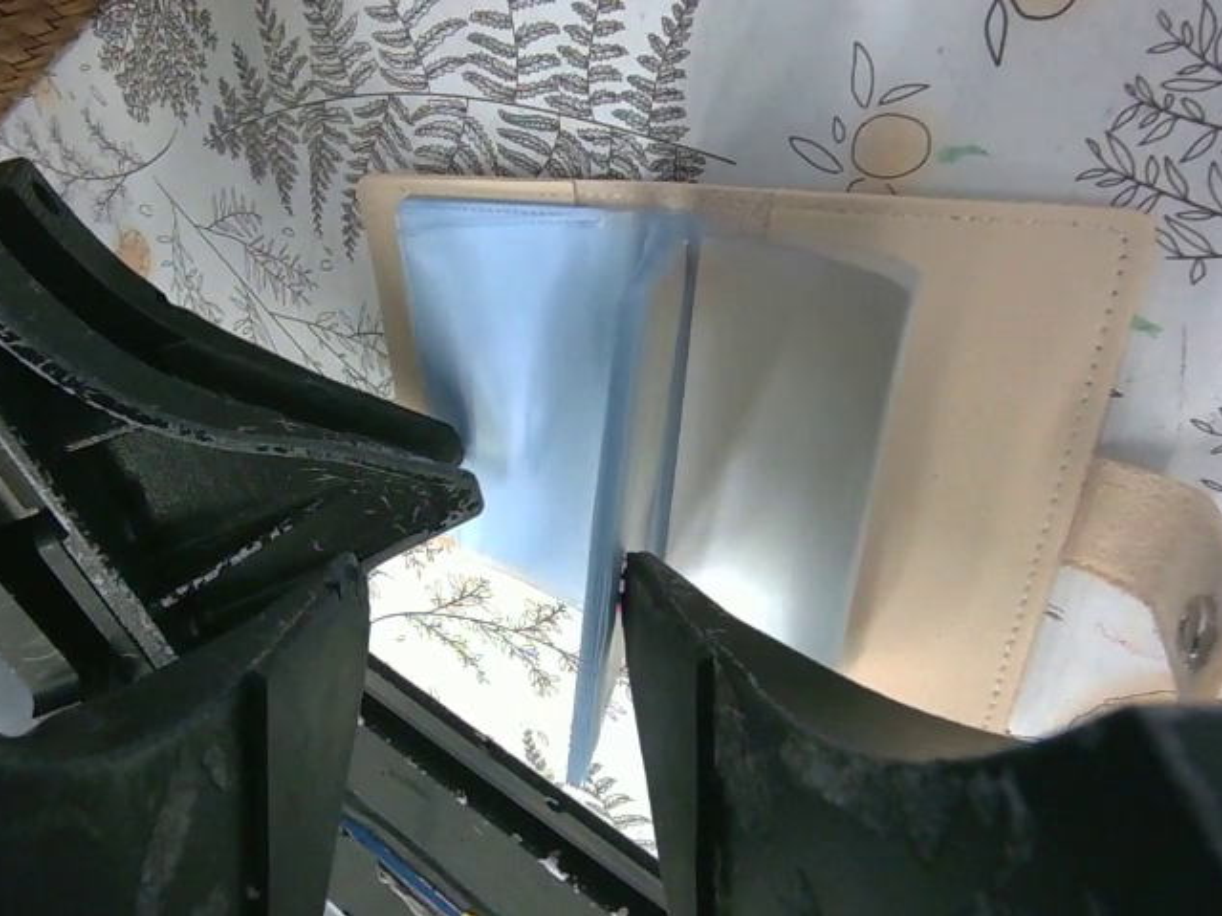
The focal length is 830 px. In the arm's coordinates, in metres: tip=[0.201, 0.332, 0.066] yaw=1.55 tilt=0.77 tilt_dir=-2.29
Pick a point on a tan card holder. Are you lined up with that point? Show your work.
Tan card holder: at (1001, 505)
Where the gripper would land, going straight down: (652, 462)
Gap right in the image: about 0.071 m
Gap up in the image: about 0.010 m (measured parallel to the ground, though from here the point appears below the landing spot)
Image right, in the arm's axes = (cos(yaw), sin(yaw)) = (cos(1.55), sin(1.55)) = (0.021, 1.000)
Image up, in the arm's axes = (-sin(yaw), cos(yaw)) = (-1.000, 0.021)
Move = gap right * image right + gap up * image up = 0.071 * (0.021, 1.000) + 0.010 * (-1.000, 0.021) = (-0.009, 0.071) m
Goal = tip + move = (0.201, 0.332) + (-0.009, 0.071) = (0.192, 0.403) m
Distance to move = sqrt((-0.009)^2 + 0.071^2) = 0.072 m
Lined up (within 0.02 m)? 0.072 >= 0.02, so no
